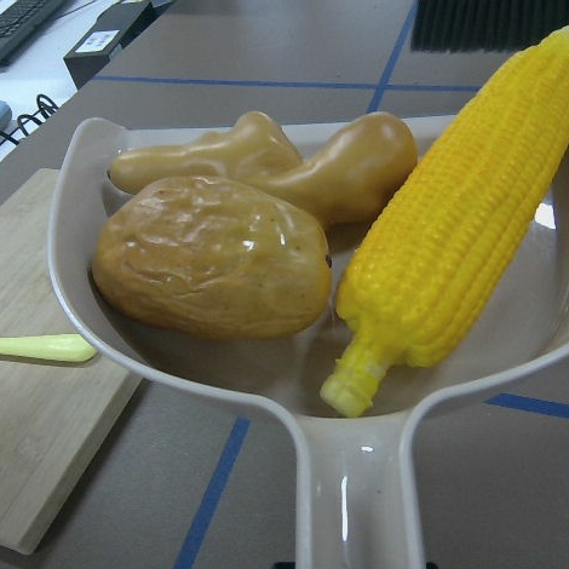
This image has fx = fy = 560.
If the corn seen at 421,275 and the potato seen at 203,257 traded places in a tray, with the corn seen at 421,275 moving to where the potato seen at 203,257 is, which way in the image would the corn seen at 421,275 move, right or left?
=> left
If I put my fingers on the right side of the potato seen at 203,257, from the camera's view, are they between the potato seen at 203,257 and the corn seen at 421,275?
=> yes
